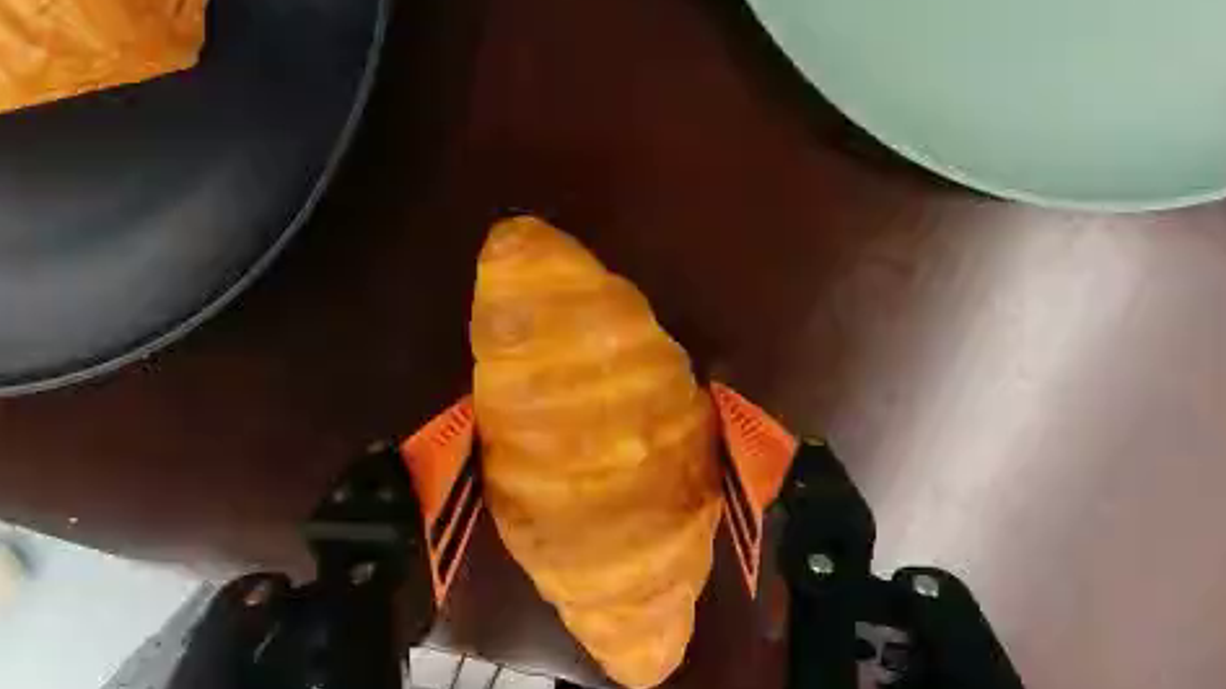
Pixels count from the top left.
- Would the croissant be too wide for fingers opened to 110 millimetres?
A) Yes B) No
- B) No
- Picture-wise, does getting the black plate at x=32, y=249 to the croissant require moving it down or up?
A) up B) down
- B) down
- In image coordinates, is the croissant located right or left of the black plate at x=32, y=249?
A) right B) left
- A) right
